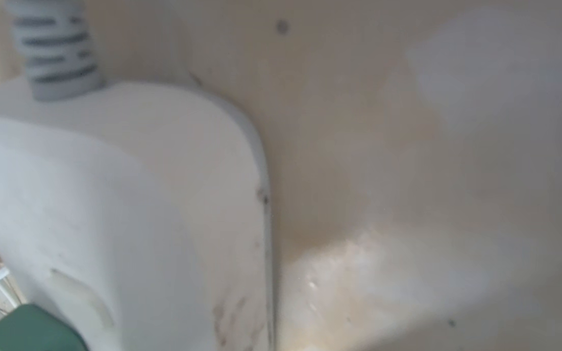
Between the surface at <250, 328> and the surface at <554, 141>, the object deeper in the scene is the surface at <250, 328>.
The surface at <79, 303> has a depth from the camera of three inches.
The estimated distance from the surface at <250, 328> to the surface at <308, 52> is two inches.
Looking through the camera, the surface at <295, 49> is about two inches away.
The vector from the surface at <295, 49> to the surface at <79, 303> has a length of three inches.
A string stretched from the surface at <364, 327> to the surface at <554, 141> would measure two inches.
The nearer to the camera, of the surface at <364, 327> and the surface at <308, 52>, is the surface at <308, 52>.
